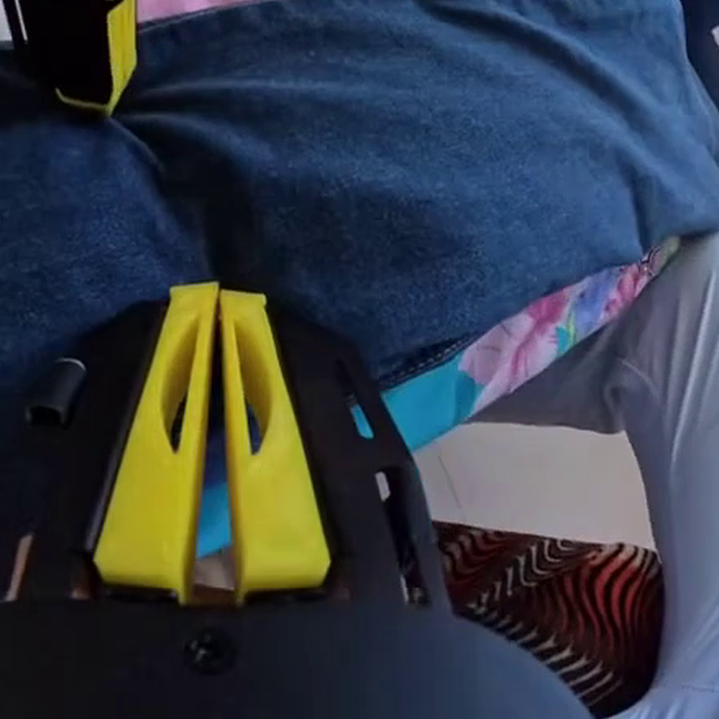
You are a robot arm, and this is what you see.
Find the distance between point 173,35 and the camera. Measure in cm.
Answer: 16.2
What distance is point 378,196 from the camera at (cm)?
Answer: 17.8
In terms of depth, which comes first from the camera: point 102,206 or point 488,153?
Answer: point 102,206
Point 237,99 or point 475,329: which one is nearer the camera?
Answer: point 237,99
